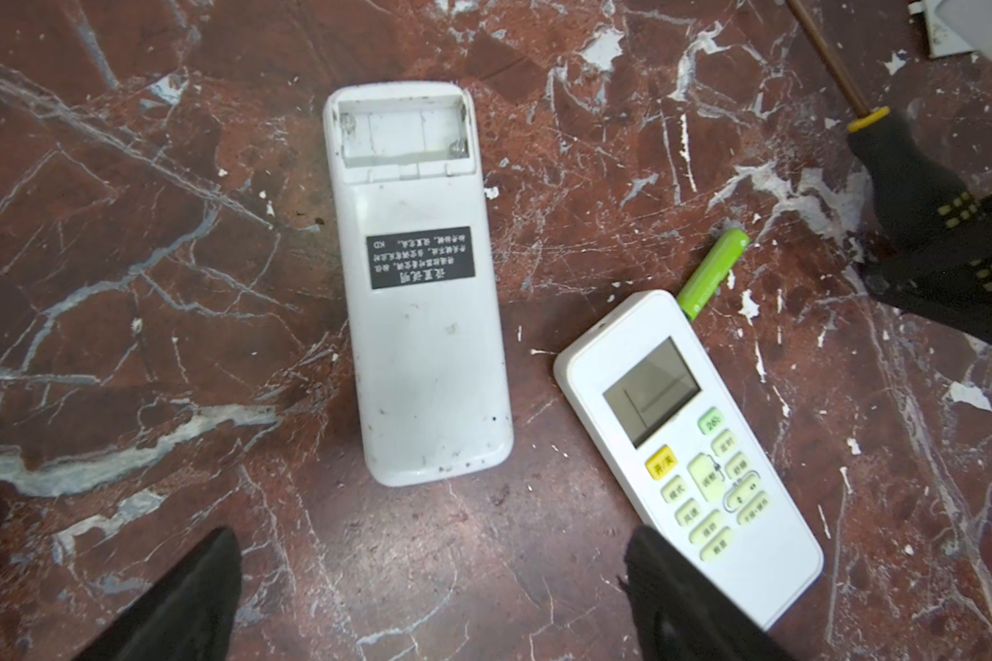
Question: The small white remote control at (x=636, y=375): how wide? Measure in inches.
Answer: 2.3

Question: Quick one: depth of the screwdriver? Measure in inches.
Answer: 7.3

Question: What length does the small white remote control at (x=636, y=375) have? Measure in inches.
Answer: 5.2

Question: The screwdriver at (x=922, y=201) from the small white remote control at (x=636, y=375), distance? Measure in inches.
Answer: 5.6

